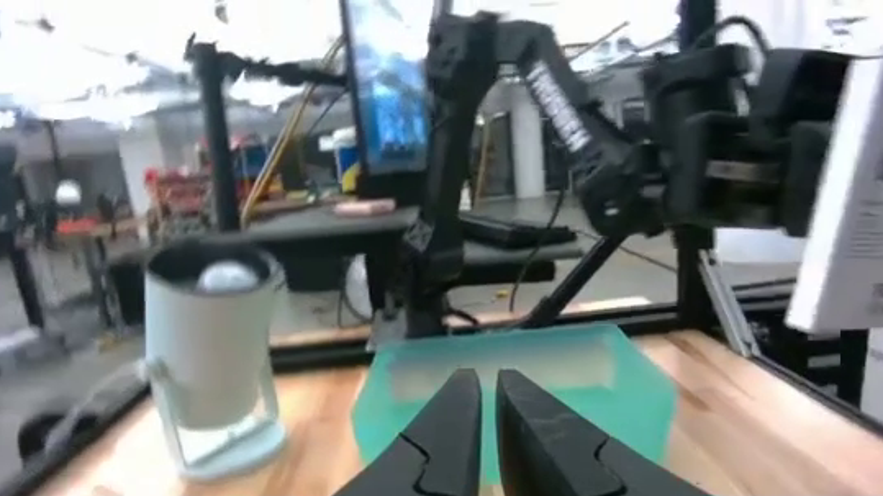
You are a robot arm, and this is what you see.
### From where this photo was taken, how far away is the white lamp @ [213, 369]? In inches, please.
21.2

